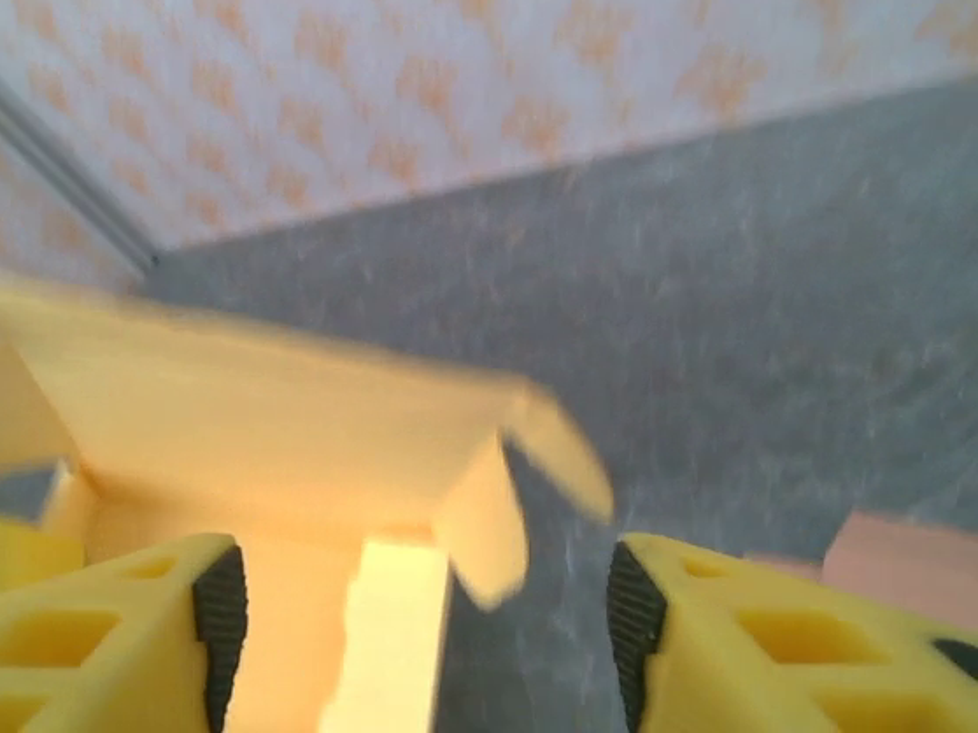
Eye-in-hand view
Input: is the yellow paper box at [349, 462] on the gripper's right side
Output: no
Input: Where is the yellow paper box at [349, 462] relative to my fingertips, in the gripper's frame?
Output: left 25 mm, down 73 mm, forward 112 mm
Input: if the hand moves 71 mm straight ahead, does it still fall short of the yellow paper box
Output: yes
